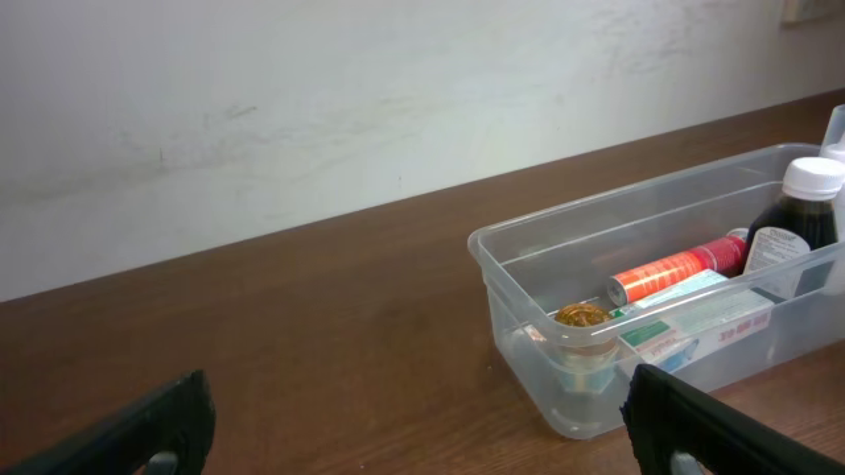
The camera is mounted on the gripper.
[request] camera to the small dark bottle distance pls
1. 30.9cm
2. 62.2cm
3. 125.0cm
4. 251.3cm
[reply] 1. 30.9cm
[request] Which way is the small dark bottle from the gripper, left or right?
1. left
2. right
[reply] 2. right
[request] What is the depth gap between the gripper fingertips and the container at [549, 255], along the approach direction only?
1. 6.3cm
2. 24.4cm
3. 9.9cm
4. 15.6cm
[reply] 2. 24.4cm
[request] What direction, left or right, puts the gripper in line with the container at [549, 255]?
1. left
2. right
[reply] 2. right
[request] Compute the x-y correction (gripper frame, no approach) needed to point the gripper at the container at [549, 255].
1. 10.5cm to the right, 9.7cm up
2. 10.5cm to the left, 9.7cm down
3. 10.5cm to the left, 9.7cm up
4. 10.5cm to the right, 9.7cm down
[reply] 4. 10.5cm to the right, 9.7cm down
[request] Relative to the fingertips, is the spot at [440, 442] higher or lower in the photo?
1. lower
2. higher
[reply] 1. lower
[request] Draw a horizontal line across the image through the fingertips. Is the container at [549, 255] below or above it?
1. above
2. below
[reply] 1. above
